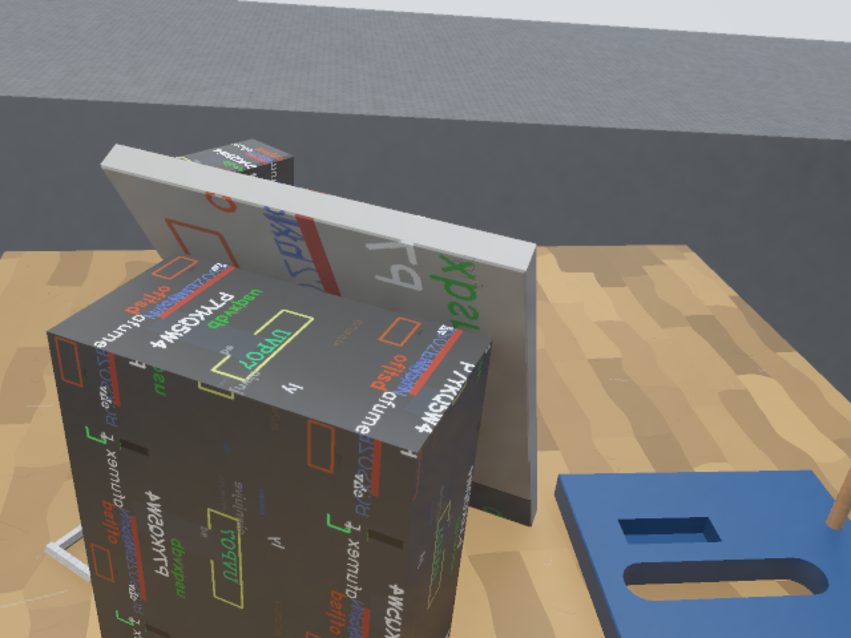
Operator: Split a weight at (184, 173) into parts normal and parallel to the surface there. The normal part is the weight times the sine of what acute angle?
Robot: 60 degrees
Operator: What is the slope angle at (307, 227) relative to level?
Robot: 60 degrees
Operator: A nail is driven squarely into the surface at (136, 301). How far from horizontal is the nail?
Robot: 90 degrees
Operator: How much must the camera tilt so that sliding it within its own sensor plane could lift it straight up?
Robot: 30 degrees
